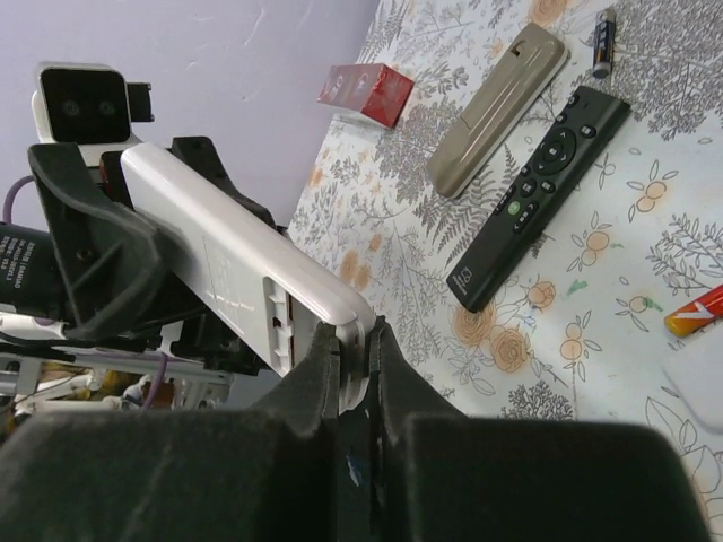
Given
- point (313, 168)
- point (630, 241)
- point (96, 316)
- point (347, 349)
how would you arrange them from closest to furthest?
point (347, 349)
point (96, 316)
point (630, 241)
point (313, 168)

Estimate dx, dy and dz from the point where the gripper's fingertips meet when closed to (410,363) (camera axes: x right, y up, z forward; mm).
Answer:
(41, -51, 209)

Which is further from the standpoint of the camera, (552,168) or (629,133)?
(552,168)

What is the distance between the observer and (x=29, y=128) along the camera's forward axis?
1.876 feet

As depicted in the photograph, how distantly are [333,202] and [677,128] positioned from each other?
0.418 meters

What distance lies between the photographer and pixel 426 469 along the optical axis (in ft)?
0.107

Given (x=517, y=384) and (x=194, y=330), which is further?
(x=194, y=330)

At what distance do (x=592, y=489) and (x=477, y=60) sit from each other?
415 millimetres

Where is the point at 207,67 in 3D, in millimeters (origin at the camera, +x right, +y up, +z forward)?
(-216, 292, 616)

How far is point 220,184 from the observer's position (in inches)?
9.43

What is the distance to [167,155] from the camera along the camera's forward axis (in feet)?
0.578

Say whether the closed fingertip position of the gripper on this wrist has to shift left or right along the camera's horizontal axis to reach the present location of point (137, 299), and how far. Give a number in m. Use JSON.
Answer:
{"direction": "left", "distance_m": 0.090}

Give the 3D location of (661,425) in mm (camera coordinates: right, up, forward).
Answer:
(131, -65, 192)

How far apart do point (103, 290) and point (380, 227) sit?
297mm

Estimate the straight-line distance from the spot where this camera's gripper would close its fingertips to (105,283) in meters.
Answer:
0.129

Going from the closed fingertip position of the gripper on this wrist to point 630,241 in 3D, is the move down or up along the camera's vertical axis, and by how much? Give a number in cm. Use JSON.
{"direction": "up", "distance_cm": 3.7}

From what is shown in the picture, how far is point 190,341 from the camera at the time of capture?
373 millimetres

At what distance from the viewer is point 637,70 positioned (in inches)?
9.66

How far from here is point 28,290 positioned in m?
0.265

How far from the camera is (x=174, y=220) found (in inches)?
6.56

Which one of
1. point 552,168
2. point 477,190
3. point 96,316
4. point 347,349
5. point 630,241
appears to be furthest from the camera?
point 477,190

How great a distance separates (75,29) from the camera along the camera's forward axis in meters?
0.551

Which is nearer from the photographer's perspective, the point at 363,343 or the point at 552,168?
the point at 363,343

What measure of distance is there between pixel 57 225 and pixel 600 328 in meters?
0.273

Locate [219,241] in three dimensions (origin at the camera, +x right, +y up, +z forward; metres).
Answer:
(-0.048, 0.012, 0.148)

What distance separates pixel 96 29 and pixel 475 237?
55.9cm

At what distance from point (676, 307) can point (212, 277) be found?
0.659 feet
